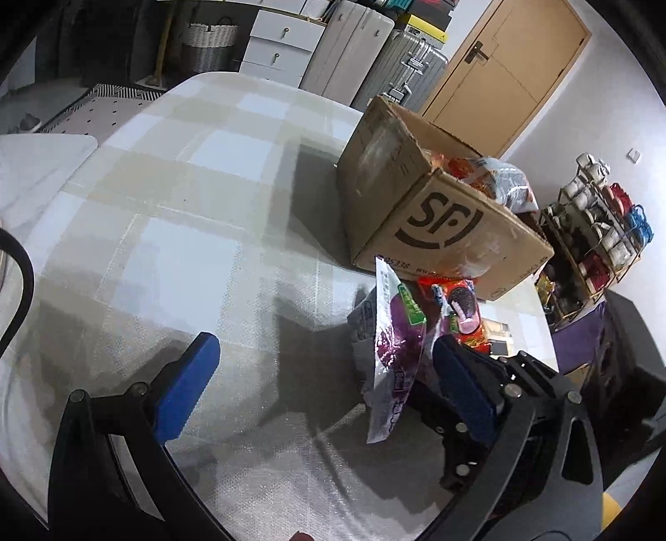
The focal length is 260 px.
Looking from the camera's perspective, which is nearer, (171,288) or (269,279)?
(171,288)

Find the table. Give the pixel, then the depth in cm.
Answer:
(175, 216), 17.0 cm

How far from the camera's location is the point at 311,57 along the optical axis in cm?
115.2

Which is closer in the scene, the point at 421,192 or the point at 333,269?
the point at 421,192

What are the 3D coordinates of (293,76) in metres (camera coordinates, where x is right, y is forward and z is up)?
(-0.221, 1.258, 1.151)

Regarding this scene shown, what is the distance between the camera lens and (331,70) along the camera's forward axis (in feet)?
4.018

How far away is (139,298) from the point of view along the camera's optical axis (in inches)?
4.92

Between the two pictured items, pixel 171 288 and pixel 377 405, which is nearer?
pixel 377 405

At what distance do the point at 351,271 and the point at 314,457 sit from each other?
0.142 m

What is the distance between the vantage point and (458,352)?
0.091m

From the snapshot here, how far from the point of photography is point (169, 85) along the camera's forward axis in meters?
1.161

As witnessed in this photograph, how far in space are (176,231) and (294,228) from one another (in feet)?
0.319

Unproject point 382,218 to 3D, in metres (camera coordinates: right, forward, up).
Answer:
(0.038, 0.175, 0.031)

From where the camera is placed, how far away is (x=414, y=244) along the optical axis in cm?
18.6

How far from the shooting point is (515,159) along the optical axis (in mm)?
1846

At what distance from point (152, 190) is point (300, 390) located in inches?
7.64

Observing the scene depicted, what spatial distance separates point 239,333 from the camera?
0.144 metres

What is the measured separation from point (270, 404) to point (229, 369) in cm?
3.1
